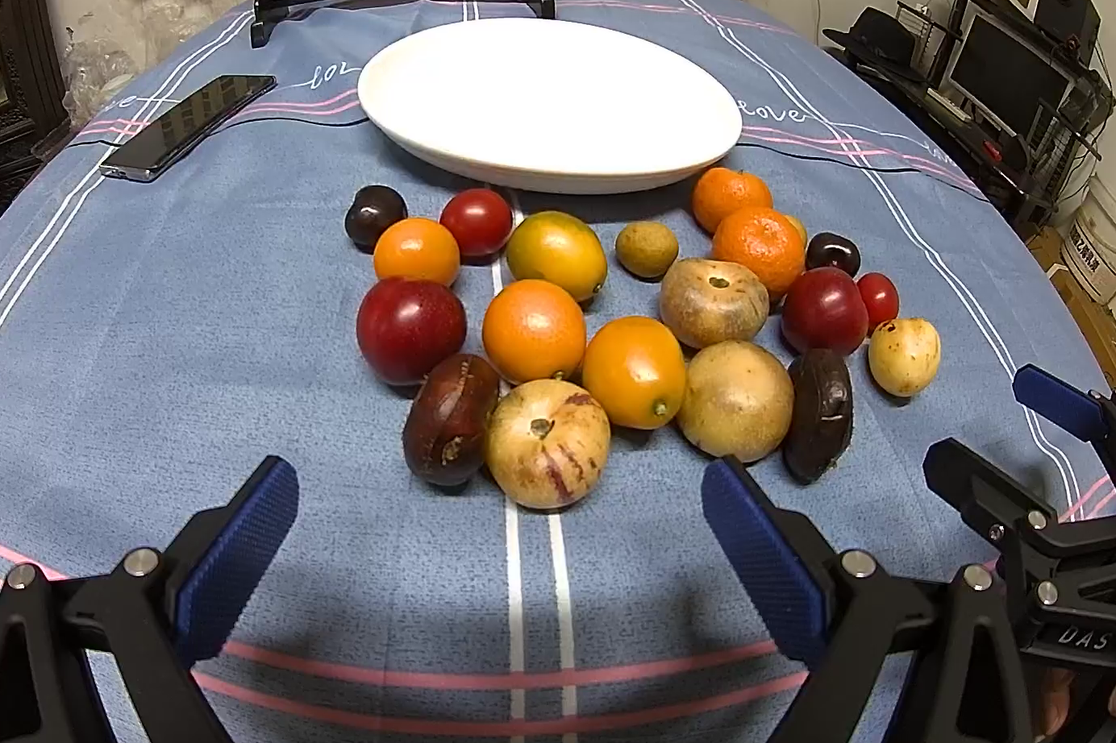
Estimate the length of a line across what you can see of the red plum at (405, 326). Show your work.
Actual span ≈ 3.8 cm
Edges: (365, 360), (450, 290)
Span in pixels = √((450 - 365)² + (360 - 290)²) = 110 px
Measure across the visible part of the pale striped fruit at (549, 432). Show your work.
Actual span ≈ 4.0 cm
Edges: (539, 510), (556, 379)
Span in pixels = √((556 - 539)² + (510 - 379)²) = 132 px
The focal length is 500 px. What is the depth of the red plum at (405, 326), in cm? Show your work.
Distance = focal length · actual span / span in pixels = 500 · 3.8 / 110 = 17.3 cm
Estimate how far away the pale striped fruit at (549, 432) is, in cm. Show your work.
Distance = focal length · actual span / span in pixels = 500 · 4.0 / 132 = 15.2 cm
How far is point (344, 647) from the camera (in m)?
0.110
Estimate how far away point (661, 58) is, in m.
0.352
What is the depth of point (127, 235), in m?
0.236
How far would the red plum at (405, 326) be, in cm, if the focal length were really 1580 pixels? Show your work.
Distance = focal length · actual span / span in pixels = 1580 · 3.8 / 110 = 54.6 cm
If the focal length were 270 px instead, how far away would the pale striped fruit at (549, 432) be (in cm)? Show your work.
Distance = focal length · actual span / span in pixels = 270 · 4.0 / 132 = 8.2 cm
